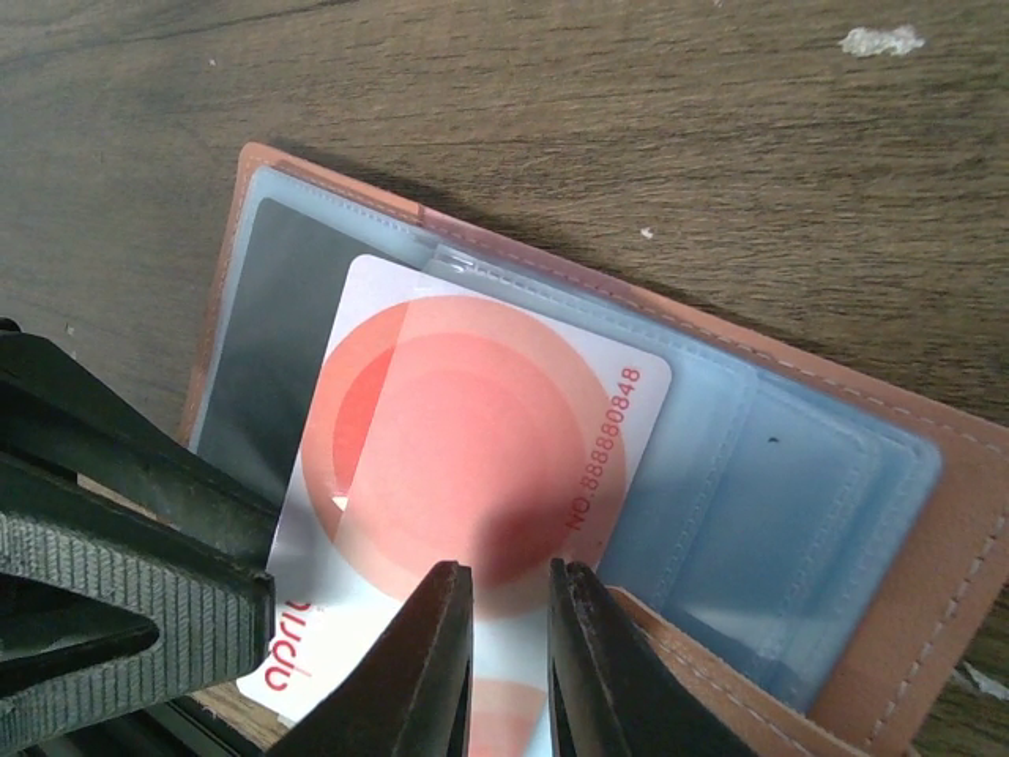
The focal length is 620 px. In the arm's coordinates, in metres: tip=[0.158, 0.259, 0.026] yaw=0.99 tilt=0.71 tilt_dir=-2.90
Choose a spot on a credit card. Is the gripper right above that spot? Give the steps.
Credit card: at (473, 473)
Where the gripper would land: (513, 599)
Error right in the picture ≈ -0.005 m
Error up in the picture ≈ 0.019 m
Picture right, in the arm's axes = (cos(yaw), sin(yaw)) = (cos(0.99), sin(0.99)) = (0.549, 0.836)
Picture up, in the arm's axes = (-sin(yaw), cos(yaw)) = (-0.836, 0.549)
Move = error right * picture right + error up * picture up = -0.005 * (0.549, 0.836) + 0.019 * (-0.836, 0.549) = (-0.019, 0.006) m
Target = tip + move = (0.158, 0.259) + (-0.019, 0.006) = (0.139, 0.265) m
Length of the move = sqrt((-0.019)^2 + 0.006^2) = 0.01992 m
Lined up (within 0.02 m)? 0.01992 < 0.02, so yes
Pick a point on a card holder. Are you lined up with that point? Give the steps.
Card holder: at (930, 536)
Where the gripper would land: (513, 599)
Error right in the picture ≈ 0.054 m
Error up in the picture ≈ 0.014 m
Picture right, in the arm's axes = (cos(yaw), sin(yaw)) = (cos(0.99), sin(0.99)) = (0.549, 0.836)
Picture up, in the arm's axes = (-sin(yaw), cos(yaw)) = (-0.836, 0.549)
Move = error right * picture right + error up * picture up = 0.054 * (0.549, 0.836) + 0.014 * (-0.836, 0.549) = (0.018, 0.053) m
Target = tip + move = (0.158, 0.259) + (0.018, 0.053) = (0.176, 0.312) m
Length of the move = sqrt(0.018^2 + 0.053^2) = 0.056 m
Lined up (within 0.02 m)? 0.056 >= 0.02, so no
